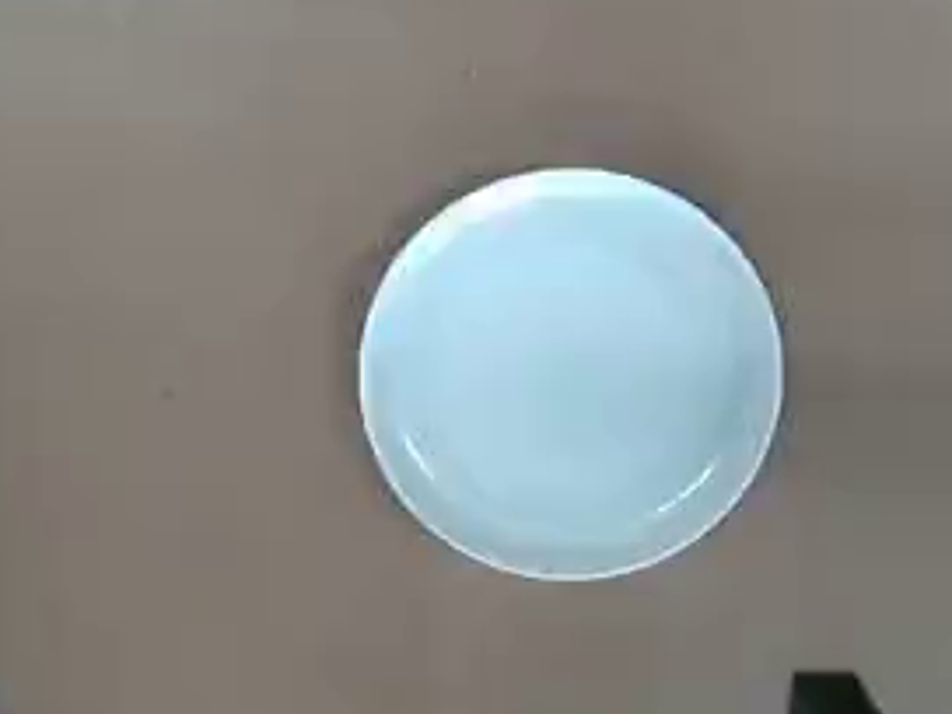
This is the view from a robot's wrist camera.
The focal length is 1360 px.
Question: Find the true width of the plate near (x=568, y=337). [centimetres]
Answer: 18.4 centimetres

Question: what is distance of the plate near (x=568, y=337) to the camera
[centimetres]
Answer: 60.0 centimetres

